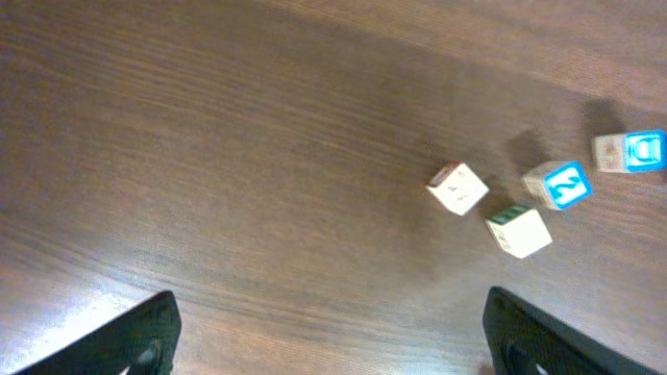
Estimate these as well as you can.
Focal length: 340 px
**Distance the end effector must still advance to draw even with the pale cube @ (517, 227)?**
~0.157 meters.

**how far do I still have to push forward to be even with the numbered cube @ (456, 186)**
~0.168 meters.

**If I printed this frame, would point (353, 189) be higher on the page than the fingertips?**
Yep.

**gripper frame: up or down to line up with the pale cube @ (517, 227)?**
Down.

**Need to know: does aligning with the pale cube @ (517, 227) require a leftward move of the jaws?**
Nope.

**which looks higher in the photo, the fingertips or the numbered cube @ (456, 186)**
The numbered cube @ (456, 186).

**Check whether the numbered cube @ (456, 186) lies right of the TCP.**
Yep.

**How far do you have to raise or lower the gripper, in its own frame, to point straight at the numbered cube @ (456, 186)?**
Down 0.043 meters.

